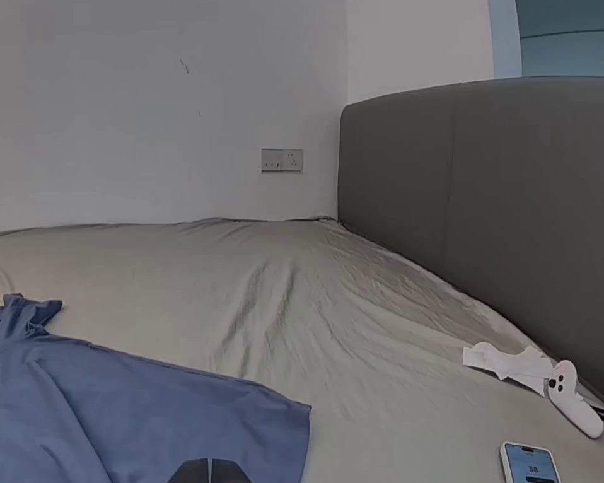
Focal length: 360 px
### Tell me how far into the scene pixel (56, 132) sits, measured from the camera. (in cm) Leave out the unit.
119.0

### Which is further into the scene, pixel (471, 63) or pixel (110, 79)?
pixel (110, 79)

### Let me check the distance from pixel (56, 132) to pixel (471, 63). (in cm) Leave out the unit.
145.8

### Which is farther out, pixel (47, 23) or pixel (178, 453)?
pixel (47, 23)

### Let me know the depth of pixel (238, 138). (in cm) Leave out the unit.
143.1

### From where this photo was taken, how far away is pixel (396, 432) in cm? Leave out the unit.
37.0

